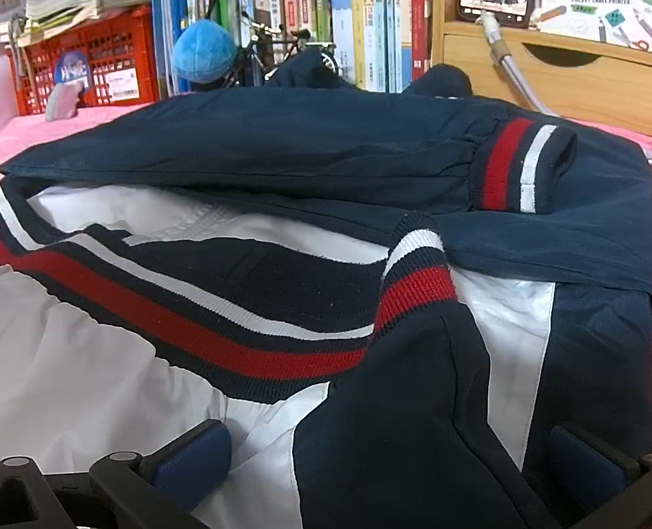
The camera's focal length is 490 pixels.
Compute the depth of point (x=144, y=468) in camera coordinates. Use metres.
About 0.090 metres.
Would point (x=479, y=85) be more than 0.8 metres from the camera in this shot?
No.
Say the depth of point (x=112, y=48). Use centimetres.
About 59.1 centimetres.
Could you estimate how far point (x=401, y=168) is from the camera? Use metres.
About 0.271 metres.
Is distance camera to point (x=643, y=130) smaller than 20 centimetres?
No.
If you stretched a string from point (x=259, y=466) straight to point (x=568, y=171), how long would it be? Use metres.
About 0.228 metres.
